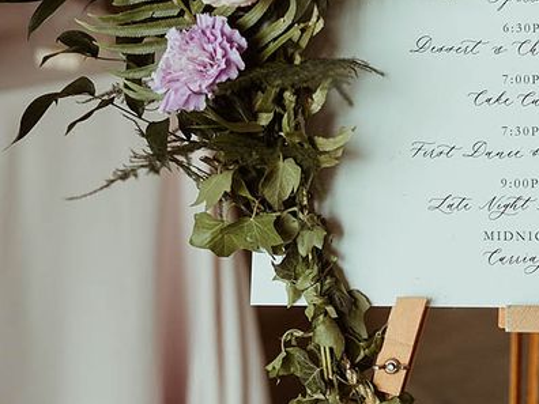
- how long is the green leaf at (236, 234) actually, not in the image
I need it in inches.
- 2.6 in.
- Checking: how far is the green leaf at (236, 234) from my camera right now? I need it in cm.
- 139.1 cm.
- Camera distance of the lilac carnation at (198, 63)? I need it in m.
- 1.314 m.
